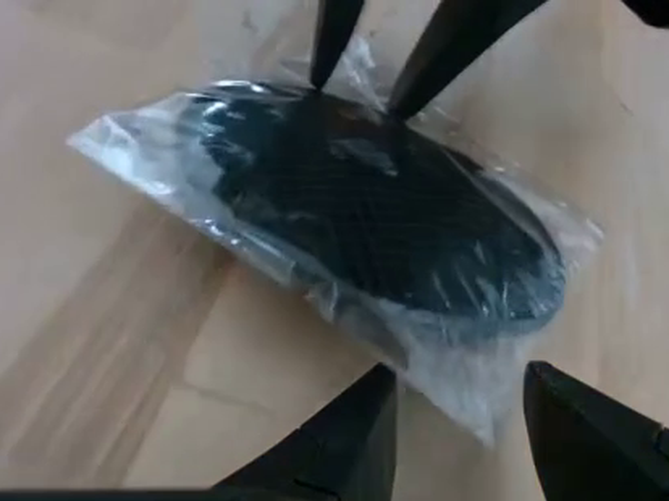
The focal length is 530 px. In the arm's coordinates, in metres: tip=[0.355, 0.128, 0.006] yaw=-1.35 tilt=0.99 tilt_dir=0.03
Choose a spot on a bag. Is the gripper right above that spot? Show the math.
Bag: pixel (479, 403)
Where the gripper would land: (444, 403)
Gap right in the picture ≈ 0.009 m
Gap up in the picture ≈ 0.002 m
Picture right, in the arm's axes = (cos(yaw), sin(yaw)) = (cos(-1.35), sin(-1.35)) = (0.219, -0.976)
Picture up, in the arm's axes = (-sin(yaw), cos(yaw)) = (0.976, 0.219)
Move = gap right × picture right + gap up × picture up = 0.009 × (0.219, -0.976) + 0.002 × (0.976, 0.219) = (0.004, -0.008) m
Target = tip + move = (0.355, 0.128) + (0.004, -0.008) = (0.359, 0.120) m
Length of the move = √(0.004² + (-0.008)²) = 0.009 m
Lined up (within 0.02 m)? 0.009 < 0.02, so yes
